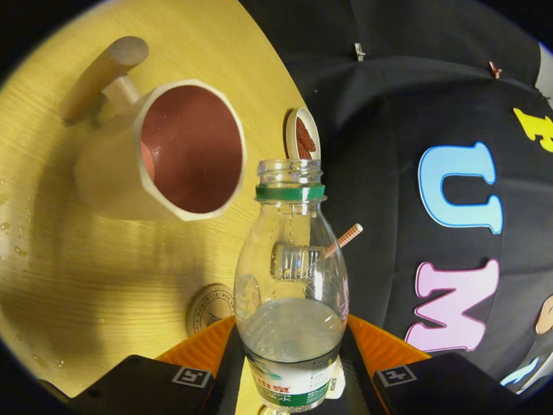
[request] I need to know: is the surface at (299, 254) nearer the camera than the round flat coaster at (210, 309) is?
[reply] Yes
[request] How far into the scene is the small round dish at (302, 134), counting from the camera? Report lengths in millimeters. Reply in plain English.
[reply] The small round dish at (302, 134) sits 565 mm from the camera.
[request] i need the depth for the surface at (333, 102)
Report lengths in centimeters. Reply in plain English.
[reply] The distance between the lens and the surface at (333, 102) is 80.6 cm.
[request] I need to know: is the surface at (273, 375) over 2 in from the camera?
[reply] Yes
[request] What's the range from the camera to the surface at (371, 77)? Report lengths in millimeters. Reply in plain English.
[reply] The depth of the surface at (371, 77) is 738 mm.
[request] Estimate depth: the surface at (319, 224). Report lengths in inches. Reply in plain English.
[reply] From the lens, the surface at (319, 224) is about 3.6 in away.
